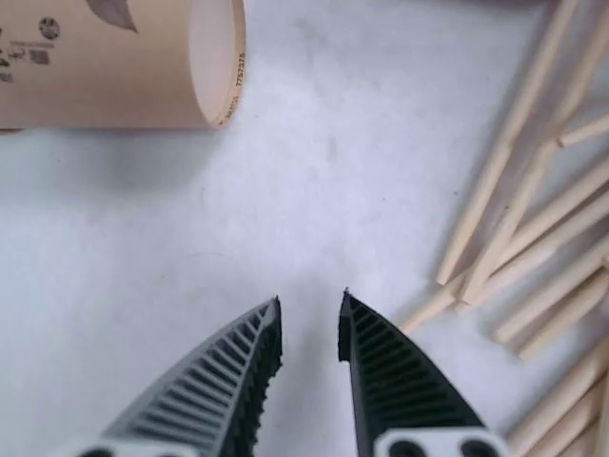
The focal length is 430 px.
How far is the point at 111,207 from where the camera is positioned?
177 millimetres

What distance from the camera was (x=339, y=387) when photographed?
0.479ft

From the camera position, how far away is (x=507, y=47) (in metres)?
0.148

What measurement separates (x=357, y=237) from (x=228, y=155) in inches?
2.38

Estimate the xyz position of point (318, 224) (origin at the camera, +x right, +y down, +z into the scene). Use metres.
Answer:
(0.005, -0.002, 0.156)

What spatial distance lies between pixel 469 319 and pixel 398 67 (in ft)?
0.304

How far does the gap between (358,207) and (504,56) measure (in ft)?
0.233

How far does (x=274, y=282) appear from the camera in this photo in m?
0.157

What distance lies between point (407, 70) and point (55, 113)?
0.119 m

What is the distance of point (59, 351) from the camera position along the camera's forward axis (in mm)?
173

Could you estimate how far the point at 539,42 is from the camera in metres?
0.148

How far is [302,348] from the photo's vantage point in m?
0.150

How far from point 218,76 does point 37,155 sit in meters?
0.103

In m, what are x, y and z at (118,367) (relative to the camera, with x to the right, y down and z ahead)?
(-0.072, 0.054, 0.166)

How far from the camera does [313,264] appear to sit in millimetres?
155

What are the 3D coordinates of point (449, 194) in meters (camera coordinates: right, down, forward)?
(0.049, -0.012, 0.147)

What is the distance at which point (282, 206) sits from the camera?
0.527 ft

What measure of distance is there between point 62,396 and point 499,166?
18.3 centimetres
